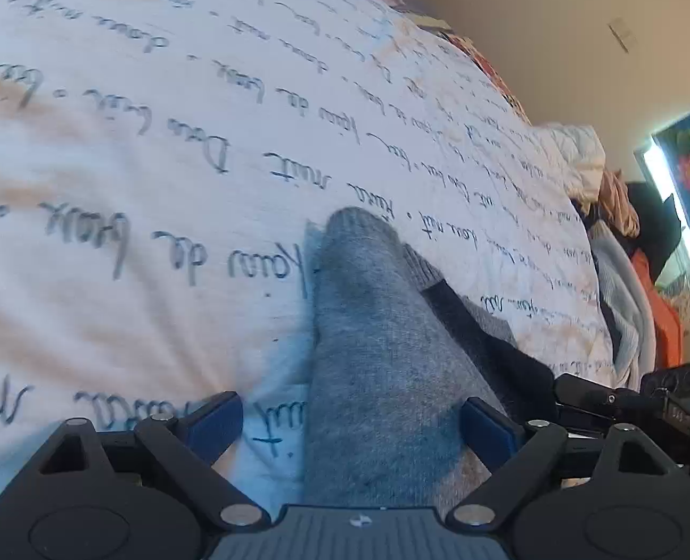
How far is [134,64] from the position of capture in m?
0.17

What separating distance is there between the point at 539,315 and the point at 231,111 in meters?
0.36

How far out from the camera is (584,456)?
0.08 meters

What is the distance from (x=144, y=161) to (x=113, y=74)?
0.191 ft

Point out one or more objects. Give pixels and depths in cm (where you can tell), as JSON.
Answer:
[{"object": "grey sock", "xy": [379, 375]}, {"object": "bedspread", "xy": [124, 136], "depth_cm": 14.9}]

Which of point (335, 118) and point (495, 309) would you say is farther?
point (495, 309)

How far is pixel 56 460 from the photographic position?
0.229 ft

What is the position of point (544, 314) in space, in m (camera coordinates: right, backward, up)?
(0.228, -0.415, -0.036)

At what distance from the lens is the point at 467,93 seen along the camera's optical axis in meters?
0.61

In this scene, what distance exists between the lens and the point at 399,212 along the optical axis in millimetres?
281

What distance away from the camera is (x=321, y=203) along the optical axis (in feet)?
0.74

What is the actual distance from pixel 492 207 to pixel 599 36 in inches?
73.70

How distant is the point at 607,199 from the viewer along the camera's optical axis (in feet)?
3.02

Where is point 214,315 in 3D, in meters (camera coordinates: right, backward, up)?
(-0.051, -0.149, -0.013)

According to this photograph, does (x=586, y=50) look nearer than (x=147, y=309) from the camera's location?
No

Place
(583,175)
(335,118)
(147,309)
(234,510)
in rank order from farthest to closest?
(583,175), (335,118), (147,309), (234,510)

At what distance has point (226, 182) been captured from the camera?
18.1 cm

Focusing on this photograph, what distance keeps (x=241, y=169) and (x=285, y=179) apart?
2.7 centimetres
